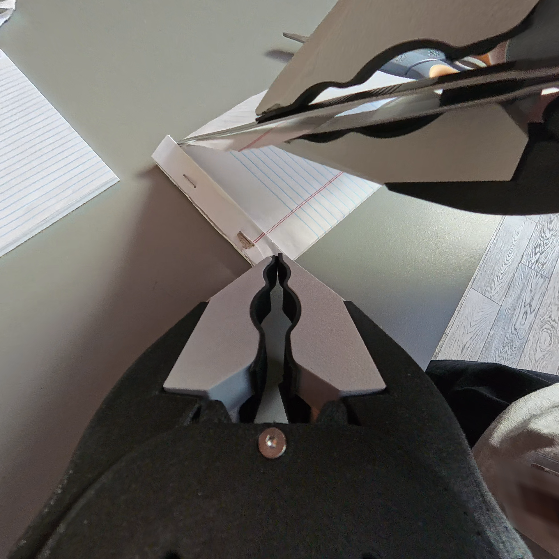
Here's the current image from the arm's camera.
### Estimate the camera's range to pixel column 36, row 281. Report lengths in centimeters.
15.1 centimeters.

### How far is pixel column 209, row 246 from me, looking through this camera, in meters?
0.162 meters.

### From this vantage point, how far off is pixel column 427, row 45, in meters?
0.070 meters.

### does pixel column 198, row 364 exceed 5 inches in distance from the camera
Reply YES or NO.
NO.

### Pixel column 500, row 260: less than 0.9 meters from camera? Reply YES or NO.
NO.

